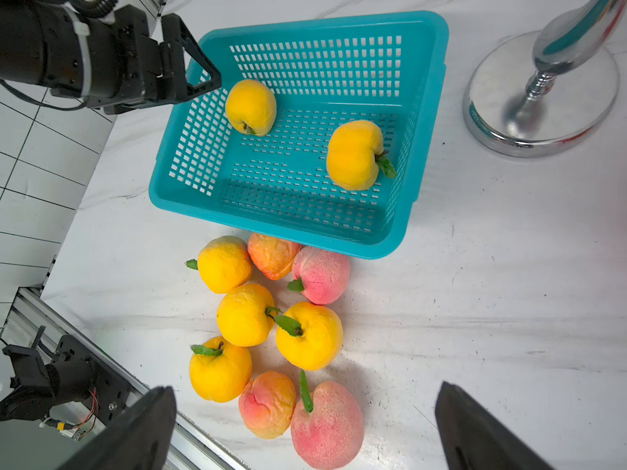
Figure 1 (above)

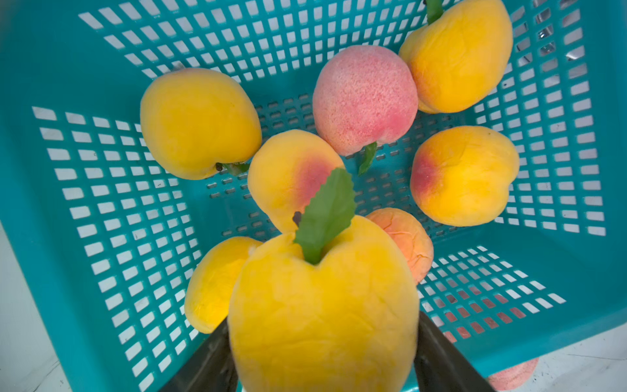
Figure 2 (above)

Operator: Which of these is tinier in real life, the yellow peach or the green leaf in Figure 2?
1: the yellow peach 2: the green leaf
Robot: 2
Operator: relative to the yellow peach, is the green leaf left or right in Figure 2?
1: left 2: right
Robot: 1
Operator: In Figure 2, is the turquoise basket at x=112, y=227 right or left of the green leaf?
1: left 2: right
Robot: 1
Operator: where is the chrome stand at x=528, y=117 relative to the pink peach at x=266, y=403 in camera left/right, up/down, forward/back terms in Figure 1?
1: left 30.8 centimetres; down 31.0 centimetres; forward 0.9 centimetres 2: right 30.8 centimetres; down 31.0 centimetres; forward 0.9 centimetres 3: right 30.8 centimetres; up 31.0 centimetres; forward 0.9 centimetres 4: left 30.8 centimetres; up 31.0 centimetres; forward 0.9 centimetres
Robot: 3
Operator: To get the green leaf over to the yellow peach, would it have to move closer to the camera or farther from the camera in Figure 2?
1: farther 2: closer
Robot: 1
